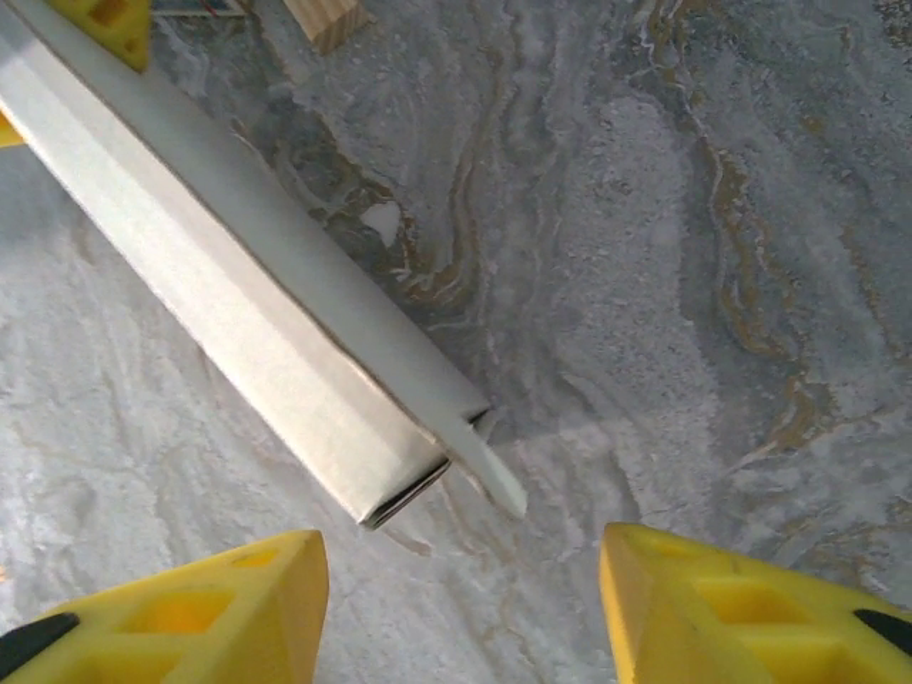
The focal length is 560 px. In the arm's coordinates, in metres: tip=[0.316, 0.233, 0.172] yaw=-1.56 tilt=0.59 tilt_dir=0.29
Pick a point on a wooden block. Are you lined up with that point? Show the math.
Wooden block: pixel (328, 22)
Going straight down, the gripper lands at: (528, 465)
Gap right in the picture ~ -0.084 m
Gap up in the picture ~ 0.207 m
Picture right, in the arm's axes = (cos(yaw), sin(yaw)) = (cos(-1.56), sin(-1.56)) = (0.011, -1.000)
Picture up, in the arm's axes = (-sin(yaw), cos(yaw)) = (1.000, 0.011)
Move = gap right * picture right + gap up * picture up = -0.084 * (0.011, -1.000) + 0.207 * (1.000, 0.011) = (0.206, 0.086) m
Target = tip + move = (0.316, 0.233) + (0.206, 0.086) = (0.522, 0.319) m
Distance to move = sqrt(0.206**2 + 0.086**2) = 0.223 m
Lined up (within 0.02 m)? 0.223 >= 0.02, so no
